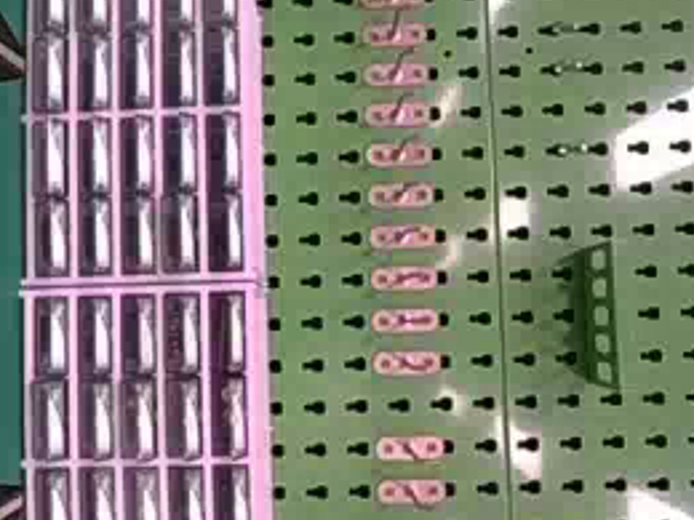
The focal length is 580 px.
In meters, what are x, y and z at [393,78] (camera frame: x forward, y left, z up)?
(0.715, -0.055, 0.220)

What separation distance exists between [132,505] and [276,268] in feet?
0.993

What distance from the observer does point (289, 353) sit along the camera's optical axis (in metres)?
0.677

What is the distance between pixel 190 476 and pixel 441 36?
0.578 m

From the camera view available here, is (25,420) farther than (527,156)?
No

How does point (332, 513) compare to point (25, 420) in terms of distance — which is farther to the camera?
point (332, 513)

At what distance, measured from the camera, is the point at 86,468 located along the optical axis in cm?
50.8

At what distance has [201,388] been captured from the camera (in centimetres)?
52.2

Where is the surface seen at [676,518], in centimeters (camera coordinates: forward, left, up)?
(67.9, -37.8, -29.9)

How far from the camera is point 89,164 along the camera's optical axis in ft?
1.771

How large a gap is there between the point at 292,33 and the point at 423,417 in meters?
0.490

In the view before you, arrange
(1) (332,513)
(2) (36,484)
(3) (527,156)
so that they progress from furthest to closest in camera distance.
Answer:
(3) (527,156)
(1) (332,513)
(2) (36,484)

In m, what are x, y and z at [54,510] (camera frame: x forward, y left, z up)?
(0.498, 0.269, -0.231)

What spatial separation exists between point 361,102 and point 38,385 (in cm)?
47.7

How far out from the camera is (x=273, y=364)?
685 mm

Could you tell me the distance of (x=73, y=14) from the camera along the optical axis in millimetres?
544

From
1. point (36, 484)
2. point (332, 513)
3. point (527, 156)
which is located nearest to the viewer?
point (36, 484)

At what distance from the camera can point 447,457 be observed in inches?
26.54

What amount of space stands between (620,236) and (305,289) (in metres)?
0.380

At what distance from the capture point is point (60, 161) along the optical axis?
1.734ft

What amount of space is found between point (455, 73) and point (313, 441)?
473 mm

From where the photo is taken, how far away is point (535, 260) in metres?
0.703
